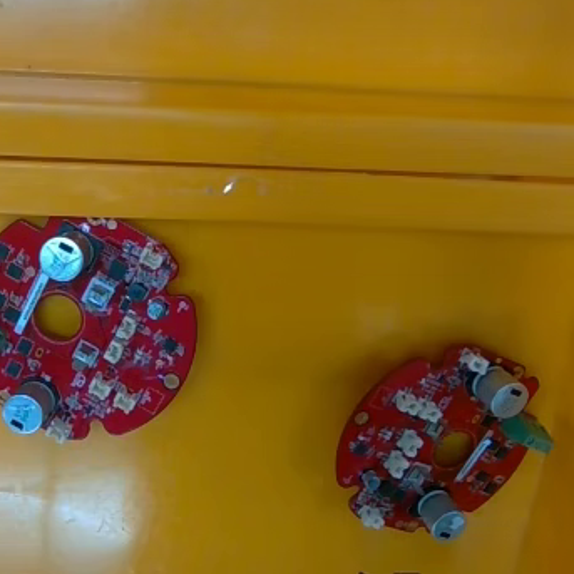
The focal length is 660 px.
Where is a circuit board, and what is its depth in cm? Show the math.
Position in the image: (129, 348)
Edge pixels: (40, 387), (138, 231)
Size in pixels = √((138 − 40)² + (387 − 231)²) = 184 px
Physical size ≈ 7.4 cm
Distance = focal length × physical size ÷ size in pixels = 660 × 7.4 ÷ 184 = 26.5 cm
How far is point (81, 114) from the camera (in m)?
0.177
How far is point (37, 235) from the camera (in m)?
0.248
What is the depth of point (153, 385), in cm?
25.8
